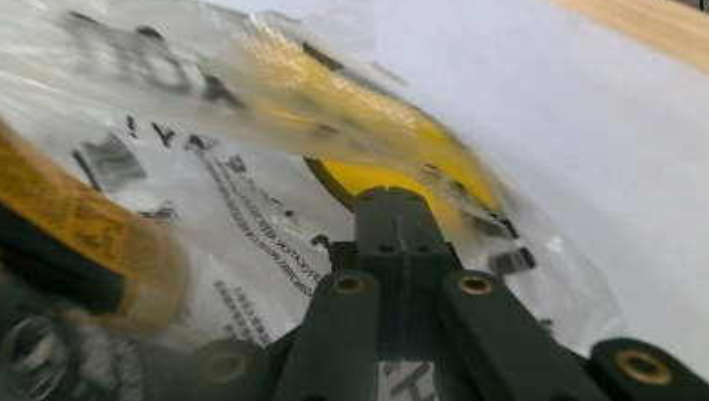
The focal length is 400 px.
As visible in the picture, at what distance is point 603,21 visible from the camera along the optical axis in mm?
222

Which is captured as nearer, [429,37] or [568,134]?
[568,134]

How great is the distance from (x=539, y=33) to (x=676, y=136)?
0.085 m

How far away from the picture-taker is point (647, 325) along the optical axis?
0.141 m

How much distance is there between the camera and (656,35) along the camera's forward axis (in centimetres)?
21.4

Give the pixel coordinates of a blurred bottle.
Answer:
[65,224]

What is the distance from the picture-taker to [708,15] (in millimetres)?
227

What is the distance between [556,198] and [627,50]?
9.9 centimetres

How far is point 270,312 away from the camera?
14.8cm

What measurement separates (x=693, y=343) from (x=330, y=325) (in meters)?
0.144

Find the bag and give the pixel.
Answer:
(257,187)

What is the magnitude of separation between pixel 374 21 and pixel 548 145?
0.410 ft

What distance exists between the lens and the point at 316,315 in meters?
0.064

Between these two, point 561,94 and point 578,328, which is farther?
point 561,94

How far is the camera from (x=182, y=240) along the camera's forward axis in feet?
0.546

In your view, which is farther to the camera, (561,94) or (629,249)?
(561,94)

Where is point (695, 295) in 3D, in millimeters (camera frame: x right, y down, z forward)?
(122, 34, 144)

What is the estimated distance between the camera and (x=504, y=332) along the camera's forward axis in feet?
0.194

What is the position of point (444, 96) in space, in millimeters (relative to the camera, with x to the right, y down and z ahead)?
(46, -54, 204)
